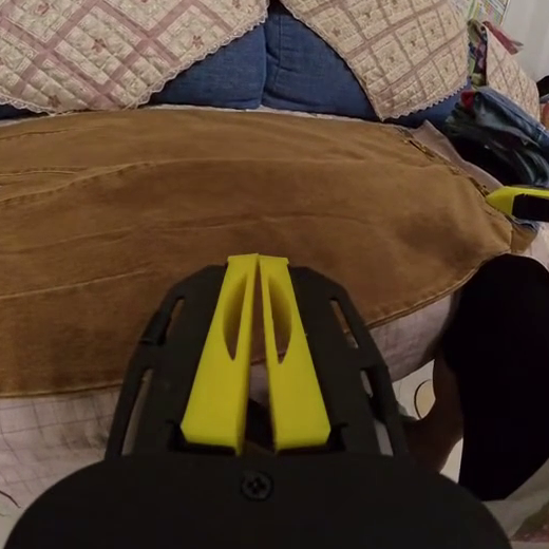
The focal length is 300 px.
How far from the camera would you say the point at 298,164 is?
2.311 ft

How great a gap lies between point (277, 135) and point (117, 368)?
31.14 inches

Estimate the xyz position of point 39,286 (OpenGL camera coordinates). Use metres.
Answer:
(-0.349, -0.023, -0.359)

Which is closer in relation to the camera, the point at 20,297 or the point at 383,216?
the point at 20,297

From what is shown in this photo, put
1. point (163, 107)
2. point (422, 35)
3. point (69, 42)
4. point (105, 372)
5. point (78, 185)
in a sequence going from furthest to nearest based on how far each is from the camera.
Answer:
point (422, 35)
point (163, 107)
point (69, 42)
point (78, 185)
point (105, 372)

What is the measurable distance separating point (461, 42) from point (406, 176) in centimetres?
142.6

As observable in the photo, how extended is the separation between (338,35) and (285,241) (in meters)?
1.109

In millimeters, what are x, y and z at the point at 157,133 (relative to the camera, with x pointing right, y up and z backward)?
(-324, 391, -731)

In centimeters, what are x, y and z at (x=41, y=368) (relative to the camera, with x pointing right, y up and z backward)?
(-29.6, -12.6, -29.9)

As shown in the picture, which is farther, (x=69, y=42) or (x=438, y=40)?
(x=438, y=40)

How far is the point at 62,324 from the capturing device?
1.121 feet

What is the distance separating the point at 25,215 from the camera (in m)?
0.425

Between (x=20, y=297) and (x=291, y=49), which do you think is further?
(x=291, y=49)

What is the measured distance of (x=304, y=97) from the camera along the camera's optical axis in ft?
3.823

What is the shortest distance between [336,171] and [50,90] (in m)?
0.953

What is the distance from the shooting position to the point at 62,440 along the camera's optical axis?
28.6 centimetres

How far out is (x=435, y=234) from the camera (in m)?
0.697

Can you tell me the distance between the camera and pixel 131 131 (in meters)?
0.722

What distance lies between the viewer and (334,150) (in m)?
0.868

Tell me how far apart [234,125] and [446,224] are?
2.310 ft

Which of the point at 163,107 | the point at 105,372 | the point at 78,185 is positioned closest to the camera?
the point at 105,372

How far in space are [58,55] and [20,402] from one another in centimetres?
99.9

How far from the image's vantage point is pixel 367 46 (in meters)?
1.079
